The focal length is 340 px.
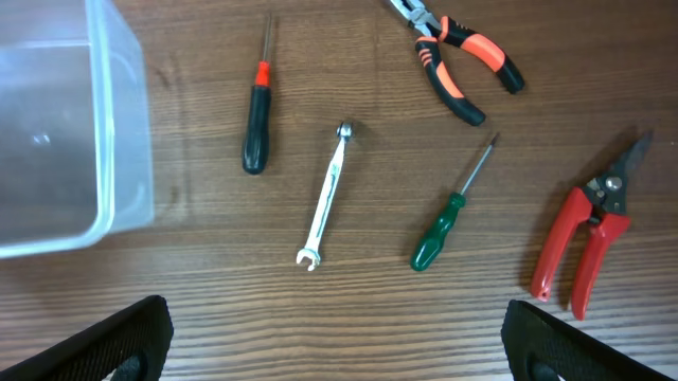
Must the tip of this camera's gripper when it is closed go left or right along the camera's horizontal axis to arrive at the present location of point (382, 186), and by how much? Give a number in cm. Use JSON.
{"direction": "right", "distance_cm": 4.2}

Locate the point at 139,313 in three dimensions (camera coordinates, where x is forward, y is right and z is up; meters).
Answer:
(0.080, -0.046, -0.029)

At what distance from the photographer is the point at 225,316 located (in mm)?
299

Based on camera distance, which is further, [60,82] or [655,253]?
[60,82]

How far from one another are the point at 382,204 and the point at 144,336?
0.237 m

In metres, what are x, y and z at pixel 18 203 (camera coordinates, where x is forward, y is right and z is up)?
(0.311, -0.290, -0.013)

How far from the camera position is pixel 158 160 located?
0.310 metres

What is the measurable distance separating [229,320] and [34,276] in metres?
0.182

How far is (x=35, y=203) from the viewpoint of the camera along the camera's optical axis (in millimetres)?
311

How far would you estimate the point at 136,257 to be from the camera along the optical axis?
0.305 m

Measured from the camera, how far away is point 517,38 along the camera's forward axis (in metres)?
0.308

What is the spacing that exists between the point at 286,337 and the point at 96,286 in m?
0.176

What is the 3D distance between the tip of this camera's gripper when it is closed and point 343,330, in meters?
0.219

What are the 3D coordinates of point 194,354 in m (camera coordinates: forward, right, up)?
(0.298, -0.123, -0.144)

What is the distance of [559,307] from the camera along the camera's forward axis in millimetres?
291

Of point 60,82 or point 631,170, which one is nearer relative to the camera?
point 631,170

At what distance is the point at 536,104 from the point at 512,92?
2.5 centimetres

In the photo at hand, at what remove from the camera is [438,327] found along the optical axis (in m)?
0.294

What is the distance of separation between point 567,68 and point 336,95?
20.9 cm

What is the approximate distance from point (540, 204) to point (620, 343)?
5.22 inches

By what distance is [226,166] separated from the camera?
308mm

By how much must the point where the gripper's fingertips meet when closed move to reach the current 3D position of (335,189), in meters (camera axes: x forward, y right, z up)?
(0.209, 0.000, 0.034)

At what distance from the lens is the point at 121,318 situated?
3.00 inches

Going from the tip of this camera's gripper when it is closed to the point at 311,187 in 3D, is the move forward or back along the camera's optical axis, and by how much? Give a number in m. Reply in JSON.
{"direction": "forward", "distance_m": 0.210}
